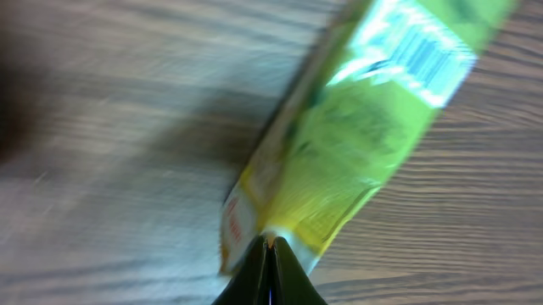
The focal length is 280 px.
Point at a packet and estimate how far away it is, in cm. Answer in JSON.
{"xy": [331, 113], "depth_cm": 10.4}
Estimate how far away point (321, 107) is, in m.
0.103
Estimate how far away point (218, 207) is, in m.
0.144
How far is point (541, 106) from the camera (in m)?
0.153
